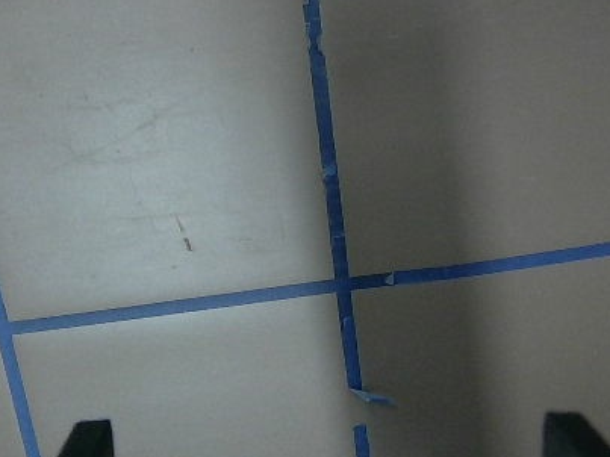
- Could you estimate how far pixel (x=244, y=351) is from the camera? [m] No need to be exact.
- ~0.51 metres.
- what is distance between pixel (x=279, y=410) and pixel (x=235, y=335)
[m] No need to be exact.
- ~0.07 metres.
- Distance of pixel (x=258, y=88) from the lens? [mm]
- ~447 millimetres.
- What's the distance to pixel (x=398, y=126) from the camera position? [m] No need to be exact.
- ~0.46 metres.
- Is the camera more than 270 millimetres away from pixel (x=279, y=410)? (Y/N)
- Y.
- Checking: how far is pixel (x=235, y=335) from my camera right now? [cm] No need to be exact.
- ~50 centimetres.
